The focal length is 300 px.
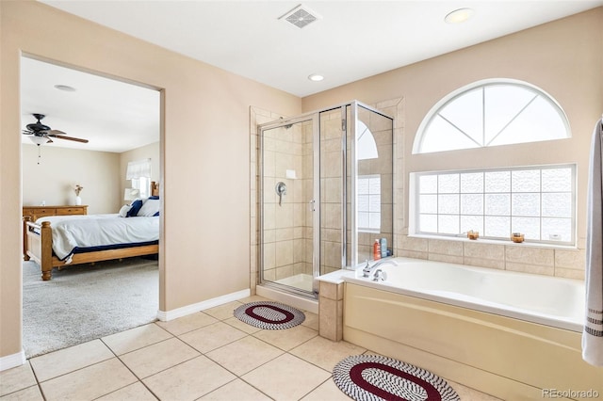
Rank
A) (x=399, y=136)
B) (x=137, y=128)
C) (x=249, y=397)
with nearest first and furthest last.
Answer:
(x=249, y=397) → (x=399, y=136) → (x=137, y=128)

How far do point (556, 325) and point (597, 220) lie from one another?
732 mm

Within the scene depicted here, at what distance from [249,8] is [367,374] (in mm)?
2684

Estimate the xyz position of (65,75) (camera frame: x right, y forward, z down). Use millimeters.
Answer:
(-2634, 3348, -1393)

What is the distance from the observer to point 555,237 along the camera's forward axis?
246cm

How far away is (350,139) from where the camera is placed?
2885 millimetres

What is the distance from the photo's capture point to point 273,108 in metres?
3.85

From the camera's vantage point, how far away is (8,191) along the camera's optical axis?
79.2 inches

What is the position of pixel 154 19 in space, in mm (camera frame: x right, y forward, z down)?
(-1154, 2348, -1420)

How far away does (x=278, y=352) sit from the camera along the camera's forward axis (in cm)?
223

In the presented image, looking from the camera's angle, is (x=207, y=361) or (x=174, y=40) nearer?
(x=207, y=361)

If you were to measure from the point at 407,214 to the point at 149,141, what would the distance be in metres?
6.28

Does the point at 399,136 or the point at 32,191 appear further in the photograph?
the point at 32,191

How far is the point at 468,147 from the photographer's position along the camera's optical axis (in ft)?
9.45

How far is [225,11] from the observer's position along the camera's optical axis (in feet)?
7.40

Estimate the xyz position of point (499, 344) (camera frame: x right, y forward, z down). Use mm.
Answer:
(1128, 1706, 817)

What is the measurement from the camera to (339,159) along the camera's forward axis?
2.99 meters

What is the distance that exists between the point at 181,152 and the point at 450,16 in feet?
8.44

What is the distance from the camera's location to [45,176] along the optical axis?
749 cm

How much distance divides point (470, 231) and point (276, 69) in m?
2.59

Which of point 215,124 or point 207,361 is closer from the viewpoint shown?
point 207,361

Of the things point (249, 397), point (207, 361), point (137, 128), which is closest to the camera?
point (249, 397)

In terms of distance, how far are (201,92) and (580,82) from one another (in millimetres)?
3259
